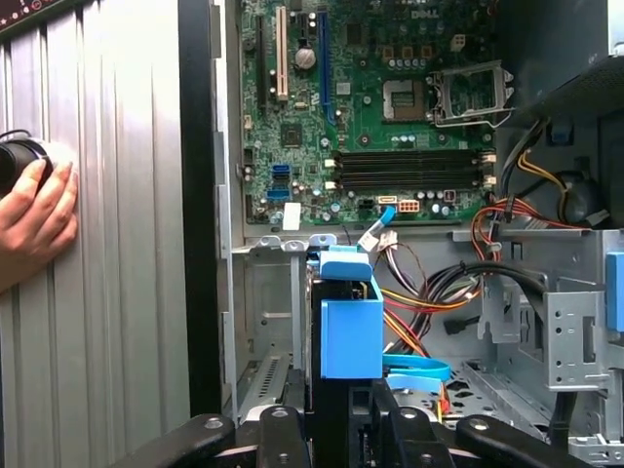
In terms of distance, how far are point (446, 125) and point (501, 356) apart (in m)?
0.23

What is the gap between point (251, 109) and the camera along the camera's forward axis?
37.8 cm

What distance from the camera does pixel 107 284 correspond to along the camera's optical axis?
0.41m

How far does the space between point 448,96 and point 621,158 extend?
165 mm

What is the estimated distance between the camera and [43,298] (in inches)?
16.02

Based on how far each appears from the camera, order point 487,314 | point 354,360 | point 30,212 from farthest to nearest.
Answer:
point 30,212 > point 487,314 > point 354,360

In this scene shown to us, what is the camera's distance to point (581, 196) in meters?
0.37

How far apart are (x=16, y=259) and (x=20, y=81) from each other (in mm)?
192

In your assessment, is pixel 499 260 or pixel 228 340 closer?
pixel 228 340

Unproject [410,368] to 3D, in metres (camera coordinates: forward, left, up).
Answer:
(0.275, -0.071, -0.092)

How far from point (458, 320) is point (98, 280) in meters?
0.38

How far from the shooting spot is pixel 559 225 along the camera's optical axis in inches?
12.95

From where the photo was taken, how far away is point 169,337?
1.332 feet

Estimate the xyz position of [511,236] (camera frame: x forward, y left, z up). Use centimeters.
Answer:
(33.3, -17.3, 0.2)

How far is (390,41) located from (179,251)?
298 millimetres

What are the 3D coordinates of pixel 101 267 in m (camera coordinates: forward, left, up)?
(0.407, 0.223, -0.030)

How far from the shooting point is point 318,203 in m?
0.38

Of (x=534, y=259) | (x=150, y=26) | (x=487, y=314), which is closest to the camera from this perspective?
(x=534, y=259)

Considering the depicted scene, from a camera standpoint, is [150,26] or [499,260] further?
[150,26]

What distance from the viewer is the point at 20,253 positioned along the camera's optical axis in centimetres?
36.9

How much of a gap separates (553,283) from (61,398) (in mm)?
484

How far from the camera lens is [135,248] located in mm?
405
